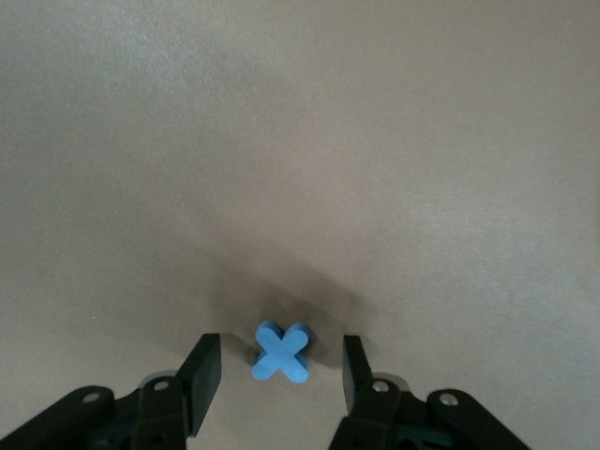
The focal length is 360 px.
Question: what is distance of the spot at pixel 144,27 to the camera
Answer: Roughly 13.9 centimetres

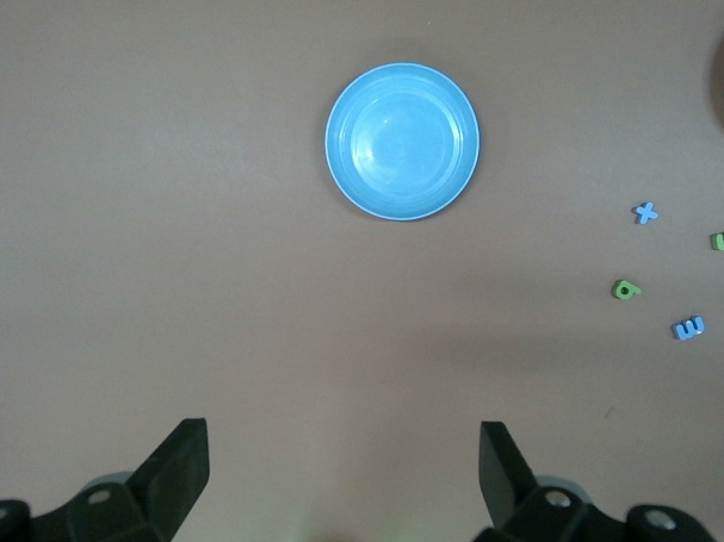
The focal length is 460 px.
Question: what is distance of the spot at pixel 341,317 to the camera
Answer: Roughly 66.0 centimetres

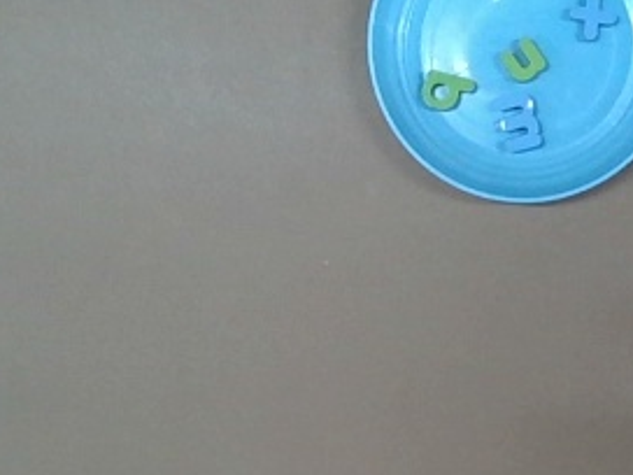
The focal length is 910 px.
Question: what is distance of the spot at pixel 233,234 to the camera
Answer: Roughly 63.8 centimetres

